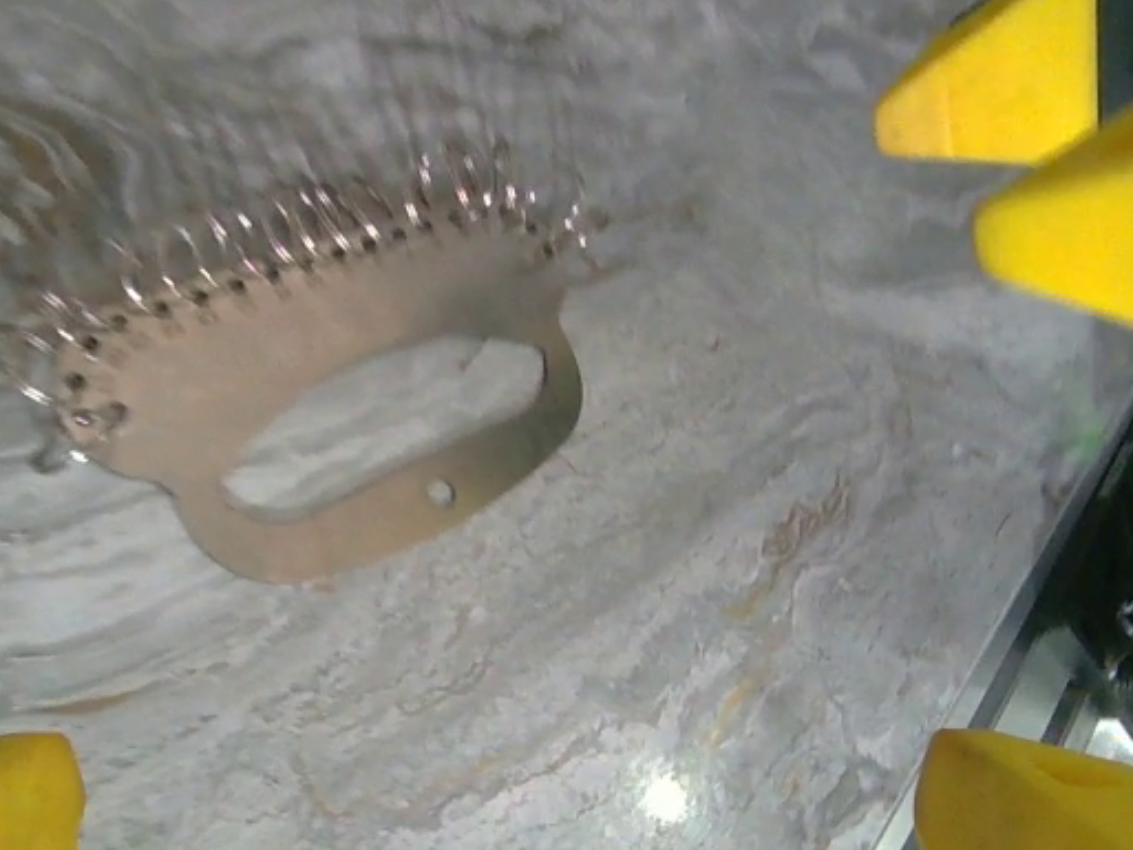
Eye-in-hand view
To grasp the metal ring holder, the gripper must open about 0.098 m.
